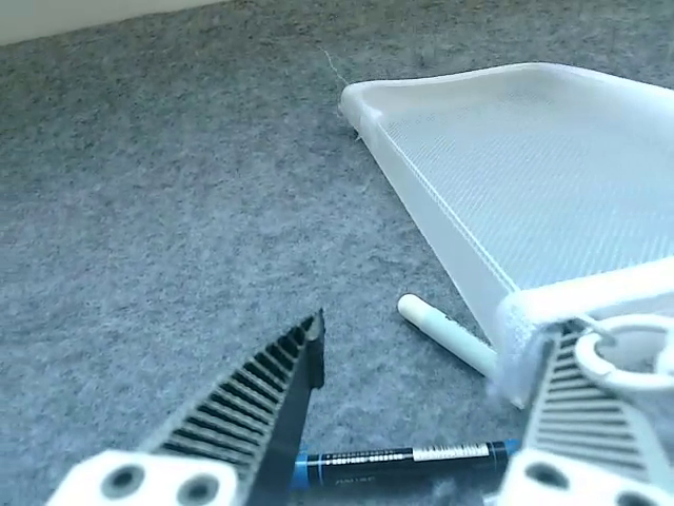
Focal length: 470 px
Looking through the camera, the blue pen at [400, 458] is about 0.184 metres away.
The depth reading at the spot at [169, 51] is 0.405 metres.
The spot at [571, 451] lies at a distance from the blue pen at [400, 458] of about 0.121 metres.
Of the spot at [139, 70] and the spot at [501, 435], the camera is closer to the spot at [501, 435].
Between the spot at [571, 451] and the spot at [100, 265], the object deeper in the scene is the spot at [100, 265].
